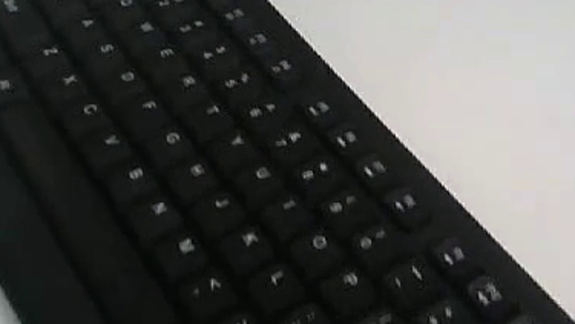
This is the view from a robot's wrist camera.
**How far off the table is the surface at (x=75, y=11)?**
1.6 cm

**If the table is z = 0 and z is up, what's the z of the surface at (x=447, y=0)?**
0.0 cm

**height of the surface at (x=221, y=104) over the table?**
1.6 cm

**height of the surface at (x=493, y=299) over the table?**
1.8 cm

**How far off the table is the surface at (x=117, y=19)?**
1.7 cm

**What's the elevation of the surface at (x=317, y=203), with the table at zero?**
1.8 cm

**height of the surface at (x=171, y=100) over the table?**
1.7 cm

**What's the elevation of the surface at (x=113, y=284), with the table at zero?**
1.7 cm

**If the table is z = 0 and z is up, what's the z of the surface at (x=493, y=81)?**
0.0 cm

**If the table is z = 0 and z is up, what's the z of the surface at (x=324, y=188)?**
1.8 cm

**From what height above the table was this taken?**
23.3 cm

